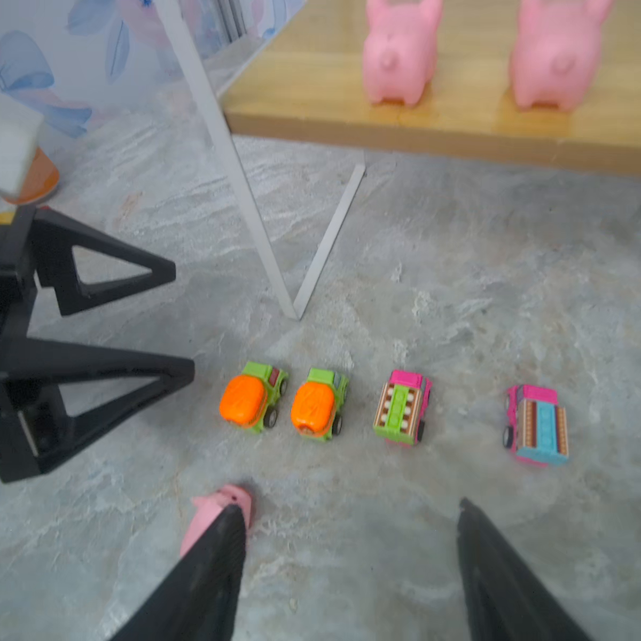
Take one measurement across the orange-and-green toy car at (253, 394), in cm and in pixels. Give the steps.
Physical size ~ 4.2 cm
Edge pixels: (243, 428), (263, 364)
Size in pixels = sqrt((263 - 243)**2 + (428 - 364)**2) = 67 px
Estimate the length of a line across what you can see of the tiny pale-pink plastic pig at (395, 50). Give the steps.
Physical size ~ 3.0 cm
Edge pixels: (364, 48), (436, 54)
Size in pixels = sqrt((436 - 364)**2 + (54 - 48)**2) = 72 px
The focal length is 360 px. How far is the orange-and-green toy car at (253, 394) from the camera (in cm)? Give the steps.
Depth = focal length * physical size / size in pixels = 360 * 4.2 / 67 = 22.6 cm
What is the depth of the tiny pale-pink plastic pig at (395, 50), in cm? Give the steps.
Depth = focal length * physical size / size in pixels = 360 * 3.0 / 72 = 15.0 cm
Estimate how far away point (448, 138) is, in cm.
14.7
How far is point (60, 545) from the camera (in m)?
0.23
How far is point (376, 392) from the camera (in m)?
0.26
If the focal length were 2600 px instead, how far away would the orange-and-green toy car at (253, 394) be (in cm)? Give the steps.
Depth = focal length * physical size / size in pixels = 2600 * 4.2 / 67 = 163.0 cm
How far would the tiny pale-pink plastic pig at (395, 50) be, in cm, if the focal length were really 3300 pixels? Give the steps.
Depth = focal length * physical size / size in pixels = 3300 * 3.0 / 72 = 137.5 cm
